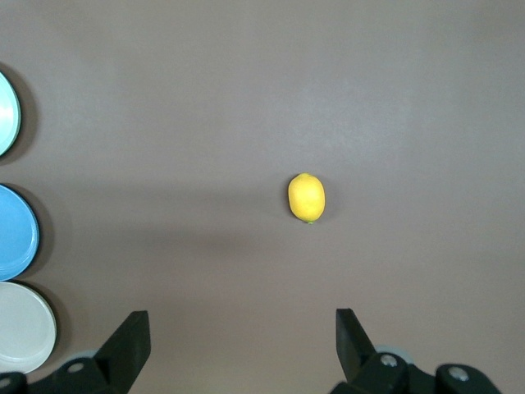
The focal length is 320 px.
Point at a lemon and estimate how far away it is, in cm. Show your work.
Location: (305, 188)
Edge pixels: (306, 173), (306, 222)
Span in the image = 222 − 173 = 49 px
Real span ≈ 8.6 cm
Distance = focal length × real span / span in the image = 320 × 8.6 / 49 = 56.2 cm
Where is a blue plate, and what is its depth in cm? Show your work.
Location: (19, 226)
Edge pixels: (19, 196), (19, 273)
Span in the image = 273 − 196 = 77 px
Real span ≈ 15.3 cm
Distance = focal length × real span / span in the image = 320 × 15.3 / 77 = 63.6 cm
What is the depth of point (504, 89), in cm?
54.7
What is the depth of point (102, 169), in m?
0.601
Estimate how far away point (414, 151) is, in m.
0.568
